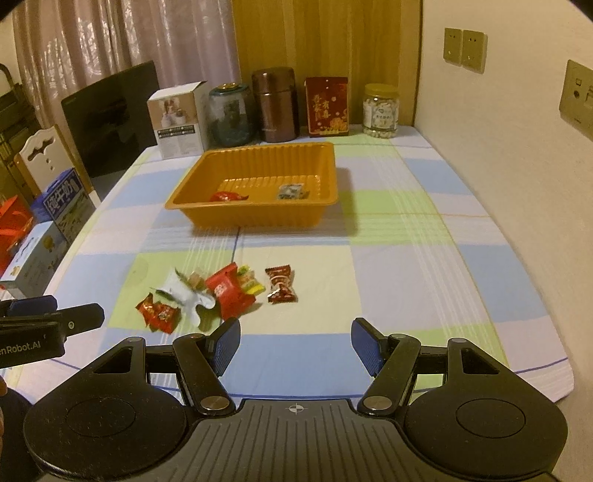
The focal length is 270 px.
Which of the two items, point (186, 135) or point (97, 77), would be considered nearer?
point (186, 135)

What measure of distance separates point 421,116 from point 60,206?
1.227m

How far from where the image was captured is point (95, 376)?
0.056 meters

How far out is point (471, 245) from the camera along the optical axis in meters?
0.389

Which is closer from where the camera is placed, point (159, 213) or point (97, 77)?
point (159, 213)

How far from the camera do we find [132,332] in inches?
12.56

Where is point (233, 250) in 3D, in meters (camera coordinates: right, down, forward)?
(-0.096, -0.009, 0.420)

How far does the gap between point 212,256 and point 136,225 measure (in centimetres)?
20.8

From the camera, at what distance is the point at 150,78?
0.812 m

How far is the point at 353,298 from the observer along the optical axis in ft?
1.122

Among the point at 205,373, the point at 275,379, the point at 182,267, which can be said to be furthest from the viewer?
the point at 182,267

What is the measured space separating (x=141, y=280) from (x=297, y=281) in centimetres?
24.3

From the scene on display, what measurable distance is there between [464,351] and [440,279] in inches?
12.25

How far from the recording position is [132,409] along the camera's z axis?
48 mm

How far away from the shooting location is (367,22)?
521 mm

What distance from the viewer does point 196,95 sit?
56.6cm

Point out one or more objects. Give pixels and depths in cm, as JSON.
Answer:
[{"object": "jars", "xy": [276, 108], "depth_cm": 62.3}, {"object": "loose snacks", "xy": [222, 293], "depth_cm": 32.4}]

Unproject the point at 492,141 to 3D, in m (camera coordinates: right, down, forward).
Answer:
(0.369, -0.218, 0.394)
